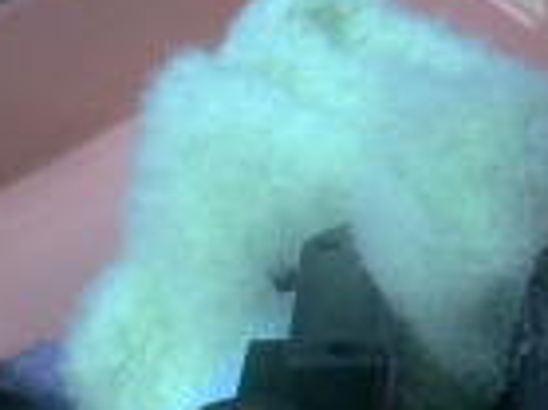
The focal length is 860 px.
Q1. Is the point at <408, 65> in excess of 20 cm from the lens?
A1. no

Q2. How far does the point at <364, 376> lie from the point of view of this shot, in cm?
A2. The camera is 7.1 cm from the point at <364, 376>.

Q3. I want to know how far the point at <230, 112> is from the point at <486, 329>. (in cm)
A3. Straight line: 3.5 cm.

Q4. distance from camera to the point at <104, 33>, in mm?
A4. The depth is 366 mm.

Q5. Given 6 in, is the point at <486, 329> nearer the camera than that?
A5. yes

